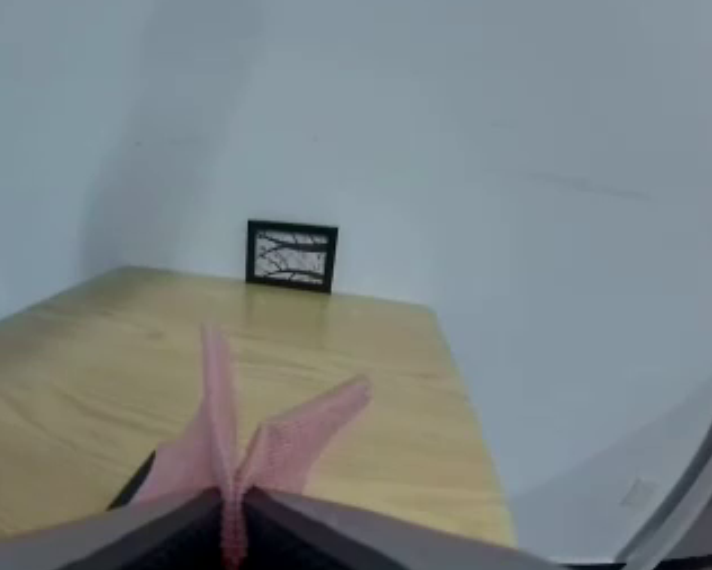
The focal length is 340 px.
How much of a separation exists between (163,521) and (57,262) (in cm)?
80.6

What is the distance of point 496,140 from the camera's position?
1.627 ft

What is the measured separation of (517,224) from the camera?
52.7cm

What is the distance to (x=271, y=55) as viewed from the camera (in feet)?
1.543

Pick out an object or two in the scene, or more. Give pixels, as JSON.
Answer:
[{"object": "cloth", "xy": [278, 447]}]

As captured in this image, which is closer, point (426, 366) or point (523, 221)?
point (426, 366)

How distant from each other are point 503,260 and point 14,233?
3.394 ft

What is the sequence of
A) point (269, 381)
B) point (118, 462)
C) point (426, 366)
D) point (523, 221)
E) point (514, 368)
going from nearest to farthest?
point (118, 462)
point (269, 381)
point (426, 366)
point (523, 221)
point (514, 368)

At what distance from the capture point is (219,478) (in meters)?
0.090

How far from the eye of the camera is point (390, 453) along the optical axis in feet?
0.809

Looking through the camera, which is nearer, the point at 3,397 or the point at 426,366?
the point at 3,397

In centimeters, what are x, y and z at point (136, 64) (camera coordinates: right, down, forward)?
(-35.0, -41.2, 46.7)

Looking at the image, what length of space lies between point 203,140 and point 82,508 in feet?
1.789

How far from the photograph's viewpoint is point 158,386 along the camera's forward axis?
0.258 m

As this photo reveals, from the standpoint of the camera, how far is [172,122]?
49.9 cm

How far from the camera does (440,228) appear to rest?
536mm

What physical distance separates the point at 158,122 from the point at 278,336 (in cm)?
43.7

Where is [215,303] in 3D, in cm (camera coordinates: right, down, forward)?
(-20.1, 2.4, 46.3)
